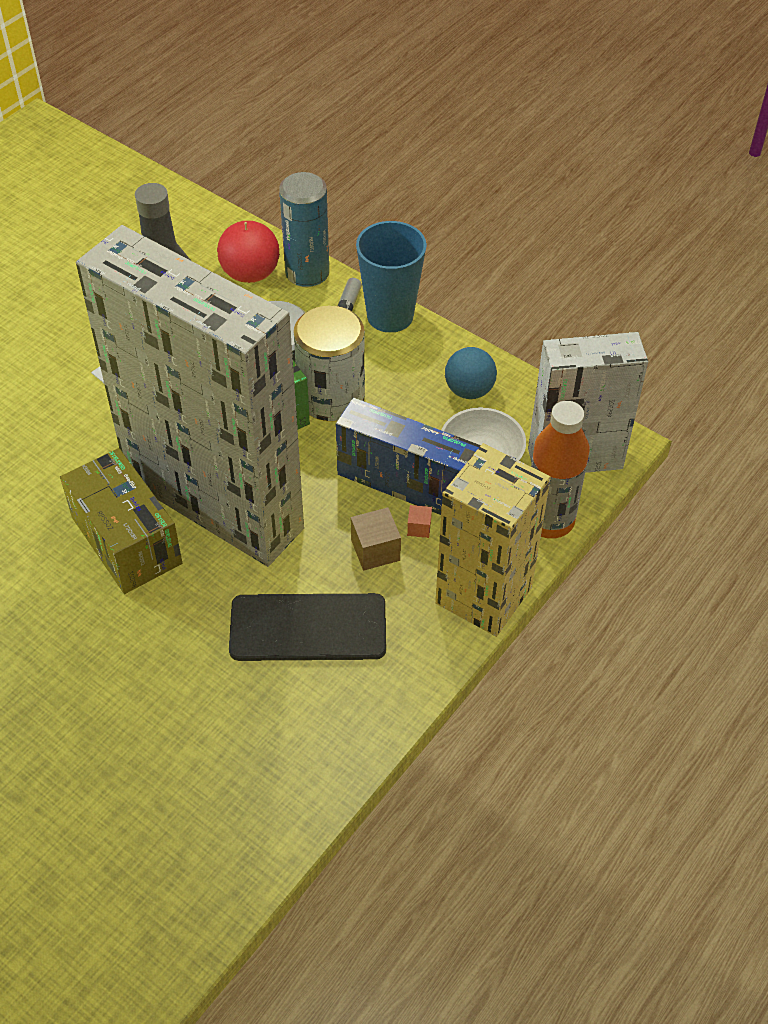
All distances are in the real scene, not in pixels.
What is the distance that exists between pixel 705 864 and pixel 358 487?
103.9 centimetres

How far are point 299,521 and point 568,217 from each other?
6.069 ft

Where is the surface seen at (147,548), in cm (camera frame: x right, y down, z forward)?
(-22.9, 3.5, 130.0)

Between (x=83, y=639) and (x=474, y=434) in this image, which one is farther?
(x=474, y=434)

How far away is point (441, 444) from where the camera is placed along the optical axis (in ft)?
4.40

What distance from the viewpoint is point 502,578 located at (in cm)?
122.4

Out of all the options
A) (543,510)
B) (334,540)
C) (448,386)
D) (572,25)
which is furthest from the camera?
(572,25)

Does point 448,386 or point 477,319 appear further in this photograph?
point 477,319

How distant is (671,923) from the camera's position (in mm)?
2041

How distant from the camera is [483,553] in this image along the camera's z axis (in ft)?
3.98

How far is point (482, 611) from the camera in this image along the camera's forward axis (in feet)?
4.21

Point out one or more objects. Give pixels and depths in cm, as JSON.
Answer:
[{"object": "box", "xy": [198, 390], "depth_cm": 119.3}, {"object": "block", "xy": [419, 521], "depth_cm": 135.9}]

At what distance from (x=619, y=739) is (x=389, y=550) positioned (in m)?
1.03

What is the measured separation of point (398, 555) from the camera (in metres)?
1.35

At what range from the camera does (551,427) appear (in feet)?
4.18

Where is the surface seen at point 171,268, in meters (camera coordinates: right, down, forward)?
(-0.184, -0.211, 1.165)

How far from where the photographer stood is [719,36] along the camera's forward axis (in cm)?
343.5

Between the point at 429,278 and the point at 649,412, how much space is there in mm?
573
